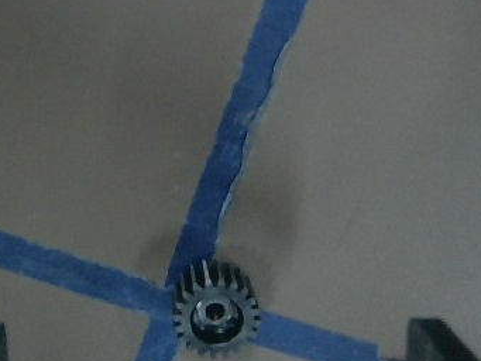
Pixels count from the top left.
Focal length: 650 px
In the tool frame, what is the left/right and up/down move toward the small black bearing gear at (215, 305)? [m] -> right by 0.004, up by 0.005
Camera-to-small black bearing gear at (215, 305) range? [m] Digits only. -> 0.166
